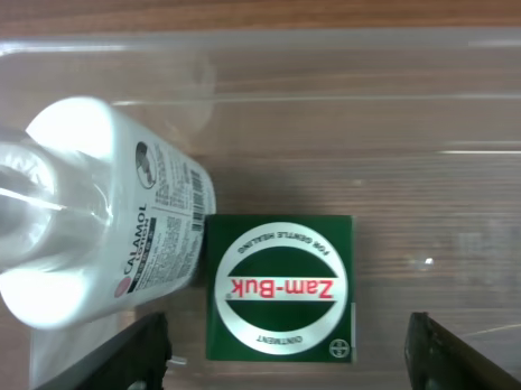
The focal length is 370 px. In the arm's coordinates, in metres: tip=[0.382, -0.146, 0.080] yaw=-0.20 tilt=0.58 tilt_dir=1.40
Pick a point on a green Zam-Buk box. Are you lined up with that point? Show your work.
Green Zam-Buk box: at (280, 257)
Going straight down, the gripper lands at: (289, 300)
Gap right in the picture ≈ -0.005 m
Gap up in the picture ≈ 0.017 m
Picture right, in the arm's axes = (cos(yaw), sin(yaw)) = (cos(-0.20), sin(-0.20)) = (0.980, -0.199)
Picture up, in the arm's axes = (-sin(yaw), cos(yaw)) = (0.199, 0.980)
Move = gap right * picture right + gap up * picture up = -0.005 * (0.980, -0.199) + 0.017 * (0.199, 0.980) = (-0.002, 0.018) m
Target = tip + move = (0.382, -0.146) + (-0.002, 0.018) = (0.380, -0.128) m
Distance to move = sqrt((-0.002)^2 + 0.018^2) = 0.018 m
Lined up (within 0.02 m)? 0.018 < 0.02, so yes
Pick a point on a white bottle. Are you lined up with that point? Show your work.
White bottle: at (83, 205)
Going straight down, the gripper lands at: (289, 300)
Gap right in the picture ≈ -0.046 m
Gap up in the picture ≈ 0.030 m
Picture right, in the arm's axes = (cos(yaw), sin(yaw)) = (cos(-0.20), sin(-0.20)) = (0.980, -0.199)
Picture up, in the arm's axes = (-sin(yaw), cos(yaw)) = (0.199, 0.980)
Move = gap right * picture right + gap up * picture up = -0.046 * (0.980, -0.199) + 0.030 * (0.199, 0.980) = (-0.039, 0.039) m
Target = tip + move = (0.382, -0.146) + (-0.039, 0.039) = (0.343, -0.107) m
Distance to move = sqrt((-0.039)^2 + 0.039^2) = 0.055 m
Lined up (within 0.02 m)? 0.055 >= 0.02, so no
